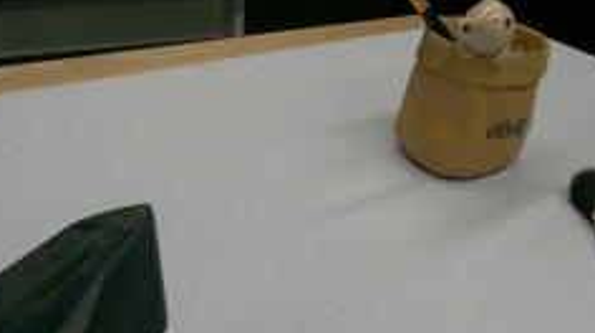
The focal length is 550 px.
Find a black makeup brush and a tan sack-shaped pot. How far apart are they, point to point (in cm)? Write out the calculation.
Black makeup brush: pixel (593, 195), depth ≈ 30.9 cm
Tan sack-shaped pot: pixel (462, 122), depth ≈ 30.9 cm
Difference in the image plane ≈ 8.5 cm
Depth difference = 30.9 − 30.9 = 0.0 cm
Distance = √(difference in the image plane² + depth difference²) = √(8.5² + 0.0²) = 8.5 cm
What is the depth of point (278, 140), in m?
0.347
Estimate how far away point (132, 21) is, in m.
1.638
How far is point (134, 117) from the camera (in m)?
0.346
